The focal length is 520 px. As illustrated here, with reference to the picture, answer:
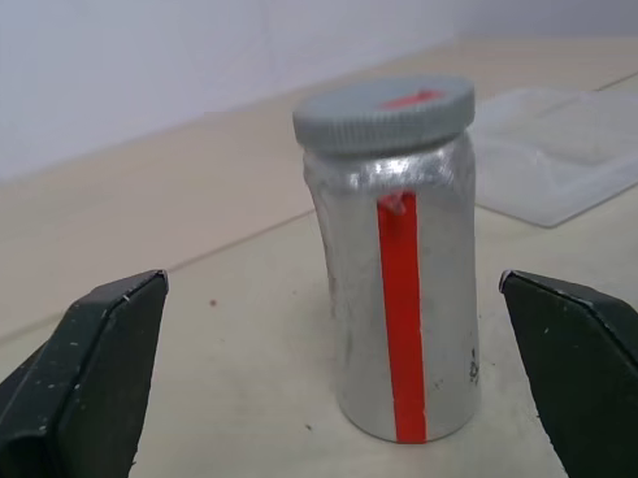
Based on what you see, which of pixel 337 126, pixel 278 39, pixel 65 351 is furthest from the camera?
pixel 278 39

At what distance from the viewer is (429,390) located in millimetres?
162

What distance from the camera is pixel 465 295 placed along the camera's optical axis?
157mm

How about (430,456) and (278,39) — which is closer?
(430,456)

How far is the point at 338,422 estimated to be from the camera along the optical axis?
0.604 ft

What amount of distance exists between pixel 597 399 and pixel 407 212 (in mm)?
72

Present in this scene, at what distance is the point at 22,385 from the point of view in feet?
0.20

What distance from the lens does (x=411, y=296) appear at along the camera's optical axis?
14.8 cm

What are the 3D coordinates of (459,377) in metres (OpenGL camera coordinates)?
(0.045, -0.045, -0.166)

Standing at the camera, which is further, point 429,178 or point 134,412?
point 429,178

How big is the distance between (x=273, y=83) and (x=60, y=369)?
0.73m

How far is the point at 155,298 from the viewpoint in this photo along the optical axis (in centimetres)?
9.4

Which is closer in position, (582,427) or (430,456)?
(582,427)

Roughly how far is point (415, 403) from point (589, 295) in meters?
0.09

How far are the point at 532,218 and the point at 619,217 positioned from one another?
0.150 feet

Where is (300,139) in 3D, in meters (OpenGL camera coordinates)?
(-0.005, 0.028, -0.145)

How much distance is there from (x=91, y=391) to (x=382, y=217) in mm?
92

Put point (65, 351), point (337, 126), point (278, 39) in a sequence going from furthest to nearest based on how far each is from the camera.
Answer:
point (278, 39) → point (337, 126) → point (65, 351)

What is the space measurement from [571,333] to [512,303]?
2.0 cm

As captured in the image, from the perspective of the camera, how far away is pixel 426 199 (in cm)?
13.8

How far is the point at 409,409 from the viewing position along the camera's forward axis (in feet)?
0.54

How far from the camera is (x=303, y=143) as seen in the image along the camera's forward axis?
14.4 centimetres

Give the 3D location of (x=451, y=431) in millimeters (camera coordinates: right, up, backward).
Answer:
(45, -66, -173)
